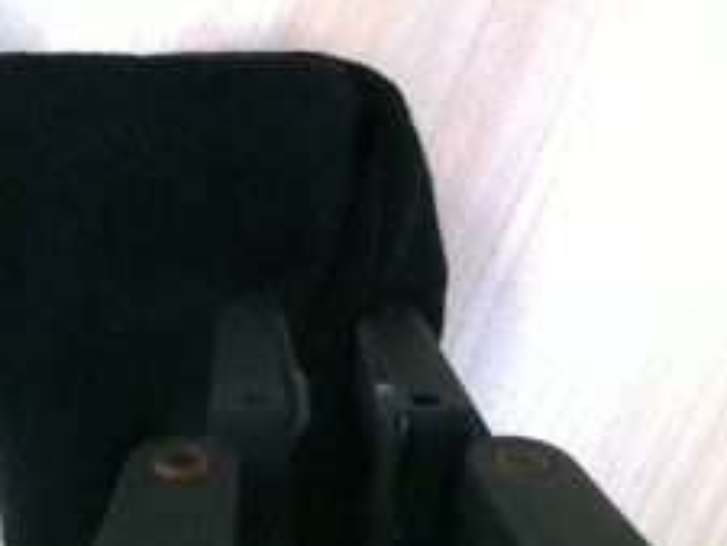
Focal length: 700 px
**Question:** Estimate how far from the lens the point at (411,292) is.
**Answer:** 0.118 m

**Question:** how far is it the point at (444,82) to the point at (411,292)
**Answer:** 0.042 m

**Question:** How far from the camera would you say the point at (554,428) is?
**Answer:** 0.151 m

**Question:** Depth comparison between the point at (260,17) and the point at (644,305): which is farther?
**Answer:** the point at (644,305)

**Question:** From where this photo was taken, how far away is the point at (69,208)?
**Answer:** 0.097 m

**Question:** For this image, is the camera closer to the point at (489,450) or not, when compared with the point at (444,82)? Write 1 for yes and 0 for no.
**Answer:** 1

**Question:** Report the point-to-point distance between the point at (644,305) and the point at (489,450).
**Answer:** 0.090 m

